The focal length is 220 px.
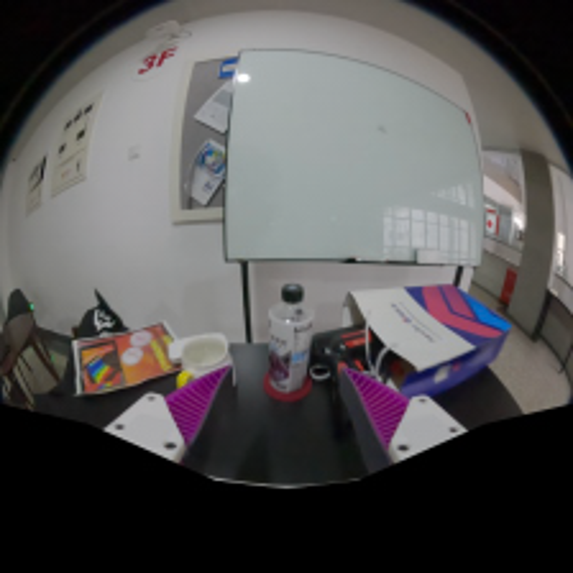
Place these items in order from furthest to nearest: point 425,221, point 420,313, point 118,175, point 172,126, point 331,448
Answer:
point 118,175
point 172,126
point 425,221
point 420,313
point 331,448

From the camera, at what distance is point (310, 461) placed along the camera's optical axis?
0.778ft

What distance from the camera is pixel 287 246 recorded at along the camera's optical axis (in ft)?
2.309

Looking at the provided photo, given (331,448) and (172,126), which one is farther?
(172,126)

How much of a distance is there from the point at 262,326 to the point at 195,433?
4.137ft

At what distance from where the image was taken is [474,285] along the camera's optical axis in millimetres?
3197

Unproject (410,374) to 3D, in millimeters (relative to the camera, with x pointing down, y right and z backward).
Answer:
(143, 198, -298)

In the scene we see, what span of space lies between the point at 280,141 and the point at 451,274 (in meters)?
1.474

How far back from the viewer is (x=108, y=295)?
1.156 metres

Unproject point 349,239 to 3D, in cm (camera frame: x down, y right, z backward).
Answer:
(-15.4, 20.6, -71.3)

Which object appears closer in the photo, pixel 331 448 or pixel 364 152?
pixel 331 448

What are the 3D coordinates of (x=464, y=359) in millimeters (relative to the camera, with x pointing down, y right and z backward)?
(151, 362, -326)

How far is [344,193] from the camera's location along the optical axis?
2.201 ft

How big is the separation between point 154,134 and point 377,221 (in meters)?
1.203

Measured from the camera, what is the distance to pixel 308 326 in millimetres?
312

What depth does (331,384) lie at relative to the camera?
380mm

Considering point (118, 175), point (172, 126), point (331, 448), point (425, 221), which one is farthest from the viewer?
point (118, 175)

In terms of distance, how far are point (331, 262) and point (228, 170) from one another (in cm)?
44.8

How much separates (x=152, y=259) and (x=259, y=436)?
117.1 centimetres

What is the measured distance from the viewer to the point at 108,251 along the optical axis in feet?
3.446

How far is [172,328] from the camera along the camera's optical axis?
1291 mm

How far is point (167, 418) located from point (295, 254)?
2.170 feet

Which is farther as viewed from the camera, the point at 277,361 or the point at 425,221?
the point at 425,221
